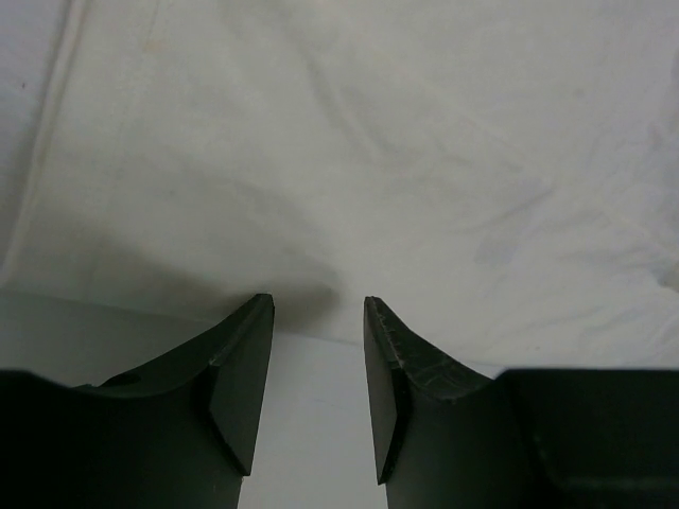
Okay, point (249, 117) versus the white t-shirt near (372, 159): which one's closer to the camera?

I'd say point (249, 117).

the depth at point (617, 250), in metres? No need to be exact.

I'd estimate 0.29 m.

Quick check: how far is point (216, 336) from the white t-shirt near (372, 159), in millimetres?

I get 93 mm.

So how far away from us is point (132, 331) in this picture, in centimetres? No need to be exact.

The depth is 14 cm.

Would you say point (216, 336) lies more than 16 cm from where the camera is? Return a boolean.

false

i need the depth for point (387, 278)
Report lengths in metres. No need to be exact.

I'd estimate 0.19 m.

